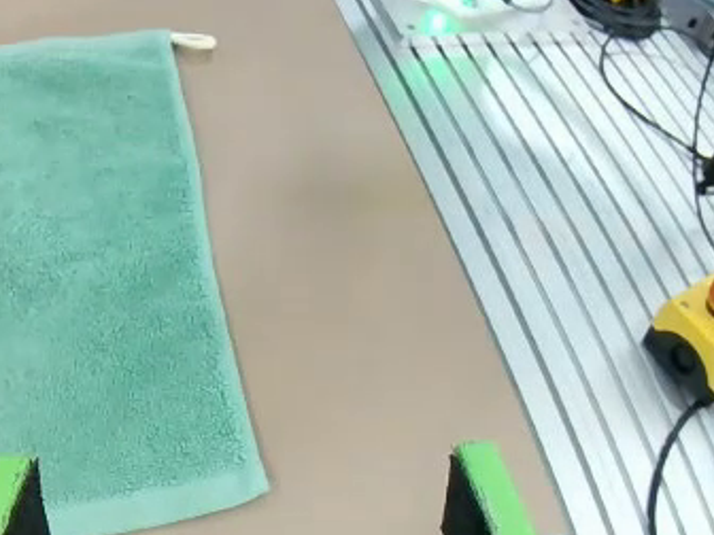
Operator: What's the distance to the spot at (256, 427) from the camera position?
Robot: Maybe 356 millimetres.
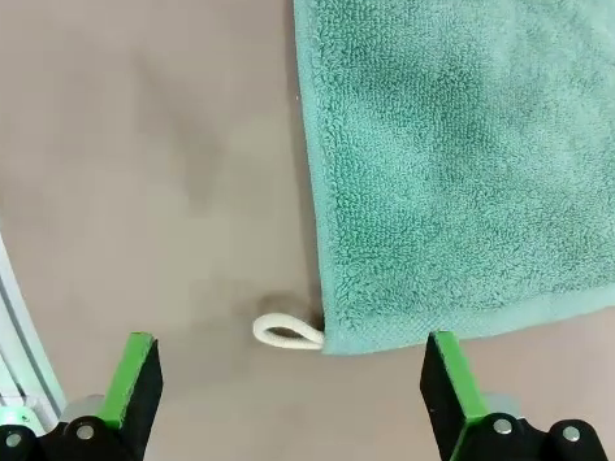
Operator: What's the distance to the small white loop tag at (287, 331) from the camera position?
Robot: Maybe 204 millimetres.
